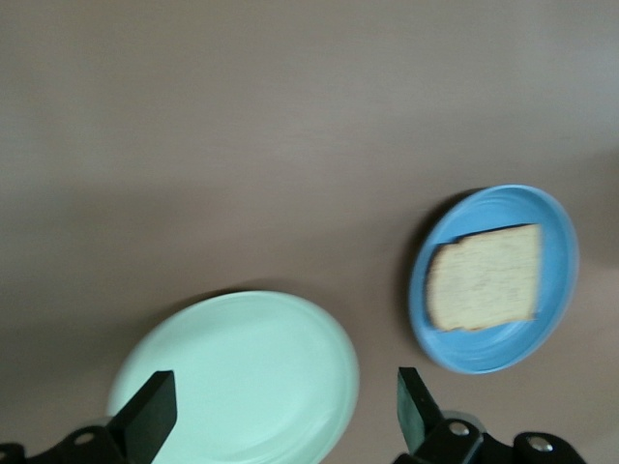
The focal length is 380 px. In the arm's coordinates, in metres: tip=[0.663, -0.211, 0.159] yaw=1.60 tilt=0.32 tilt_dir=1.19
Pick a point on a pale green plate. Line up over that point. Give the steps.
Pale green plate: at (263, 362)
Spot straight below the gripper: (244, 270)
Gap right in the picture ≈ 0.011 m
Gap up in the picture ≈ -0.085 m
Picture right, in the arm's axes = (cos(yaw), sin(yaw)) = (cos(1.60), sin(1.60)) = (-0.029, 1.000)
Picture up, in the arm's axes = (-sin(yaw), cos(yaw)) = (-1.000, -0.029)
Move = gap right · picture right + gap up · picture up = 0.011 · (-0.029, 1.000) + (-0.085) · (-1.000, -0.029) = (0.085, 0.013) m
Goal = tip + move = (0.663, -0.211) + (0.085, 0.013) = (0.748, -0.198) m
Distance to move = √(0.085² + 0.013²) = 0.086 m
Lined up already (within 0.02 m)? 0.086 ≥ 0.02, so no
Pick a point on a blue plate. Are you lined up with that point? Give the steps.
Blue plate: at (495, 348)
Spot straight below the gripper: (244, 270)
Gap right in the picture ≈ 0.260 m
Gap up in the picture ≈ -0.112 m
Picture right, in the arm's axes = (cos(yaw), sin(yaw)) = (cos(1.60), sin(1.60)) = (-0.029, 1.000)
Picture up, in the arm's axes = (-sin(yaw), cos(yaw)) = (-1.000, -0.029)
Move = gap right · picture right + gap up · picture up = 0.260 · (-0.029, 1.000) + (-0.112) · (-1.000, -0.029) = (0.104, 0.263) m
Goal = tip + move = (0.663, -0.211) + (0.104, 0.263) = (0.767, 0.052) m
Distance to move = √(0.104² + 0.263²) = 0.283 m
Lined up (within 0.02 m)? 0.283 ≥ 0.02, so no
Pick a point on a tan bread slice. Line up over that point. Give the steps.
Tan bread slice: at (485, 275)
Spot straight below the gripper: (244, 270)
Gap right in the picture ≈ 0.235 m
Gap up in the picture ≈ -0.026 m
Picture right, in the arm's axes = (cos(yaw), sin(yaw)) = (cos(1.60), sin(1.60)) = (-0.029, 1.000)
Picture up, in the arm's axes = (-sin(yaw), cos(yaw)) = (-1.000, -0.029)
Move = gap right · picture right + gap up · picture up = 0.235 · (-0.029, 1.000) + (-0.026) · (-1.000, -0.029) = (0.019, 0.236) m
Goal = tip + move = (0.663, -0.211) + (0.019, 0.236) = (0.682, 0.025) m
Distance to move = √(0.019² + 0.236²) = 0.237 m
Lined up already (within 0.02 m)? 0.237 ≥ 0.02, so no
